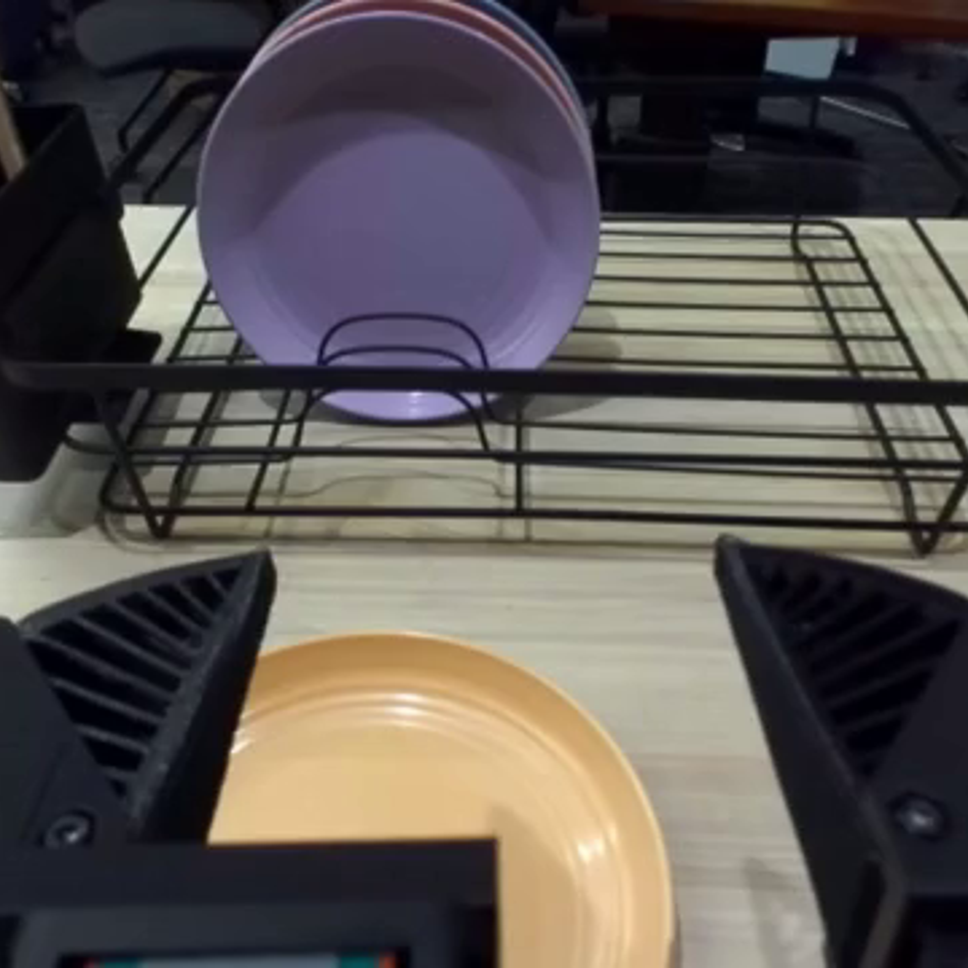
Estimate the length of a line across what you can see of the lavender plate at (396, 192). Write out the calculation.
Real span ≈ 17.1 cm
Edge pixels: (200, 189), (595, 189)
Apparent span = 595 − 200 = 395 px
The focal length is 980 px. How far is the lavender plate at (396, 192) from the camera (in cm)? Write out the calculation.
Distance from the camera = focal length × real span ÷ apparent span = 980 × 17.1 ÷ 395 = 42.4 cm
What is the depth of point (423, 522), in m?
0.417
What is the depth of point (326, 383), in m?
0.341
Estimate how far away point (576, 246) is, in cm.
43.3
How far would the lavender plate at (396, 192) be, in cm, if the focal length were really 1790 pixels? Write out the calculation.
Distance from the camera = focal length × real span ÷ apparent span = 1790 × 17.1 ÷ 395 = 77.5 cm
